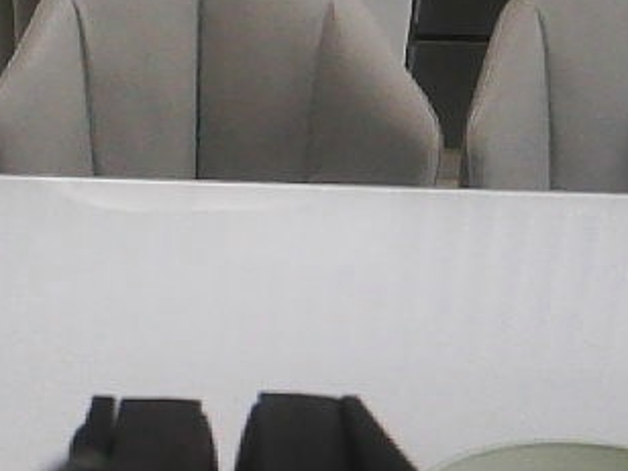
> Who is nearer to the camera, the spot at pixel [435, 427] or the spot at pixel [188, 45]?
the spot at pixel [435, 427]
> Now find how far the spot at pixel [266, 215] is from the spot at pixel [229, 1].
44.0cm
> At what distance from the camera does the spot at pixel [486, 410] appear?
53.9cm
> Which one is more distant from the lens: the spot at pixel [266, 215] or the spot at pixel [206, 90]?
the spot at pixel [206, 90]
> I want to know how far the spot at pixel [229, 1] is from the camera.
116.5cm
> i need the depth for the spot at pixel [255, 204]
83.2cm
> distance the spot at pixel [486, 410] and the spot at pixel [206, 90]
71.9cm
> Between the spot at pixel [435, 427] and the spot at pixel [188, 45], how far is it?
74.8cm
